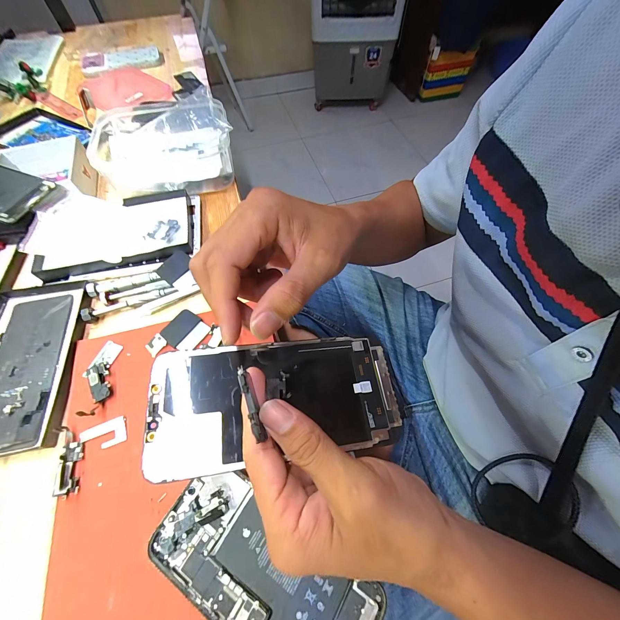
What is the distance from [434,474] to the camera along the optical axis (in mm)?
355

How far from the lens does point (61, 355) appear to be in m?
0.279

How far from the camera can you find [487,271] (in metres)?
0.262

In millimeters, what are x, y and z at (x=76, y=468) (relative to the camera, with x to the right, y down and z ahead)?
(-193, 130, 228)

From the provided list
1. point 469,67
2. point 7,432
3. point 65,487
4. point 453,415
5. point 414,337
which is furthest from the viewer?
point 469,67

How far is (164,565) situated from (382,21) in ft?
5.805

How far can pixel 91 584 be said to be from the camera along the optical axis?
0.195 meters

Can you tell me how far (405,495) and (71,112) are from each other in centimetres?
72.1

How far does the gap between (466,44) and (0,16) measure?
5.634 feet

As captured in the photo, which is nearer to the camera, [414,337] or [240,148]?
[414,337]

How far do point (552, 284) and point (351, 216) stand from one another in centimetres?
15.4

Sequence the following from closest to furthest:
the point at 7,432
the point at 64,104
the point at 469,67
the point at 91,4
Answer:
the point at 7,432, the point at 64,104, the point at 91,4, the point at 469,67

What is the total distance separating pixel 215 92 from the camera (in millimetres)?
1444

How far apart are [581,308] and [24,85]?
855 mm

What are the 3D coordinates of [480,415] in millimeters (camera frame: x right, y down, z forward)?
(192, 119, 313)

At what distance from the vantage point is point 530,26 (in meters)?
1.276

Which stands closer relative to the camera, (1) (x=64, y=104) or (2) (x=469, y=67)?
(1) (x=64, y=104)

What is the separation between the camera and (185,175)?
408 millimetres

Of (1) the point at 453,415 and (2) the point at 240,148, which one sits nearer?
(1) the point at 453,415

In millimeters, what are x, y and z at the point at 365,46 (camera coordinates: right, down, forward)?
(251, -1190, 1252)

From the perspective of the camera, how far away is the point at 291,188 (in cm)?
160.4

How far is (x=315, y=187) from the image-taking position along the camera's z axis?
1604mm

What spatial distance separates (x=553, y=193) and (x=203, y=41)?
53.77 inches
